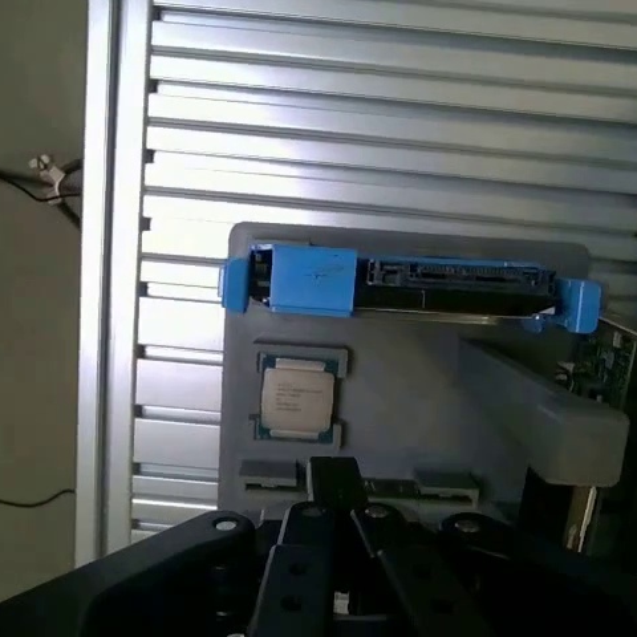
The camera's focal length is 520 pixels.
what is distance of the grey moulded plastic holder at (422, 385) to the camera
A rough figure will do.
13 inches

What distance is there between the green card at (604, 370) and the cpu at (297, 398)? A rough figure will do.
6 inches

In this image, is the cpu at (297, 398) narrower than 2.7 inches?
yes

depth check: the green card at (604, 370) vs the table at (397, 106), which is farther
the table

